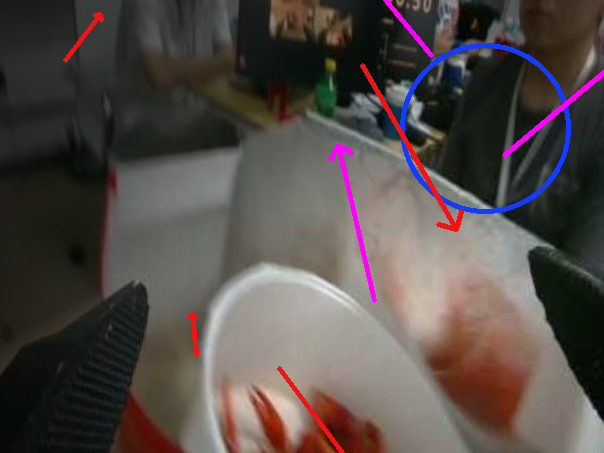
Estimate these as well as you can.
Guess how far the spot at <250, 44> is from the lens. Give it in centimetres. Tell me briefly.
Around 139.2 cm.
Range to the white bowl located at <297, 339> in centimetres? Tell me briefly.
That's 40.3 cm.
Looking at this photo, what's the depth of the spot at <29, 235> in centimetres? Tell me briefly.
Approximately 203.9 cm.
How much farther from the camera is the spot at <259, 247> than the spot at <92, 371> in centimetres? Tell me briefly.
36.1 cm more distance.
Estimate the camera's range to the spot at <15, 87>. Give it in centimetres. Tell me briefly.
It's 238.7 cm away.
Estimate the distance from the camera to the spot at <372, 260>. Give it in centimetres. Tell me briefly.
Around 42.1 cm.
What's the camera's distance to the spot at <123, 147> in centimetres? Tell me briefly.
Somewhere near 173.0 cm.
